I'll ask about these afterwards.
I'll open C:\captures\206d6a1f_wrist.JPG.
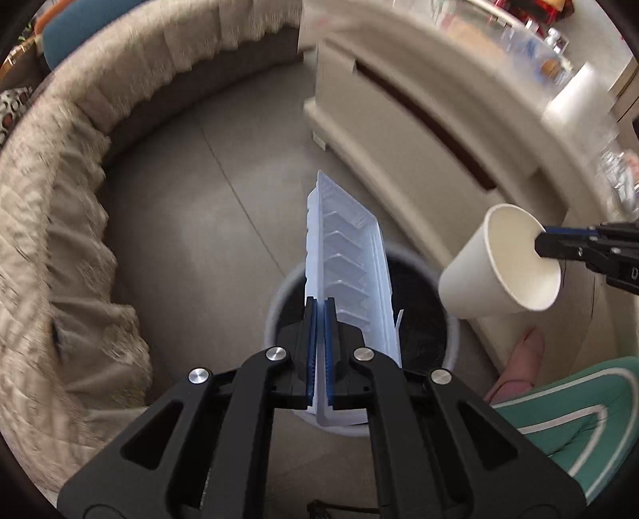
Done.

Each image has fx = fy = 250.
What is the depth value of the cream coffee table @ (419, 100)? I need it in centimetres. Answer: 30.1
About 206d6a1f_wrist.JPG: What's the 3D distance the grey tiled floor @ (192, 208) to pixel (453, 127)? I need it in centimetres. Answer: 59.7
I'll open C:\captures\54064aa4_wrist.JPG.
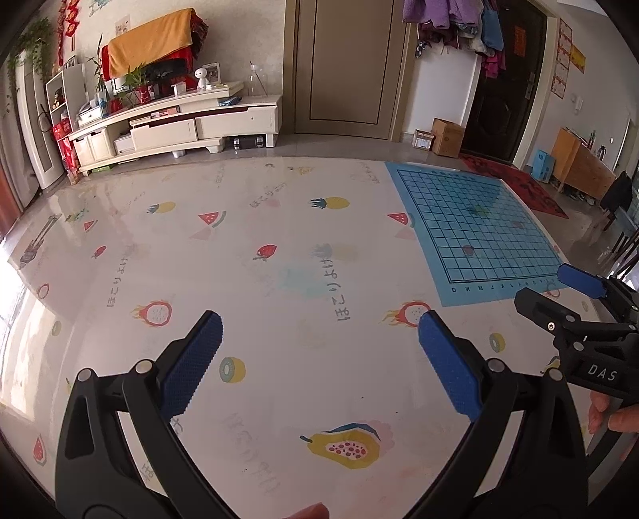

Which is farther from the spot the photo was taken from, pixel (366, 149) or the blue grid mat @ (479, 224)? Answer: pixel (366, 149)
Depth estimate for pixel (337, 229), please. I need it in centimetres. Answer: 33.5
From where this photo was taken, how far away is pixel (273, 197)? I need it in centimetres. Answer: 37.9
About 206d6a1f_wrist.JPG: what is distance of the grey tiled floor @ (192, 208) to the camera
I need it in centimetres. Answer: 56.9
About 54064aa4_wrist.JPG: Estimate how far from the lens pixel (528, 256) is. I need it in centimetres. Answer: 32.4
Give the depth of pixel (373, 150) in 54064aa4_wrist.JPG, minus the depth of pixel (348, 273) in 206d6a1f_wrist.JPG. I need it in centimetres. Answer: 149.3
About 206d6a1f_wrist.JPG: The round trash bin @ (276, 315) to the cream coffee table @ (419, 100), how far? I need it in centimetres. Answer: 36.0
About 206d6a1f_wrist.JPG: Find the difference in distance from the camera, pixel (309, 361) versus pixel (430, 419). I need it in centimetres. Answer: 2.2
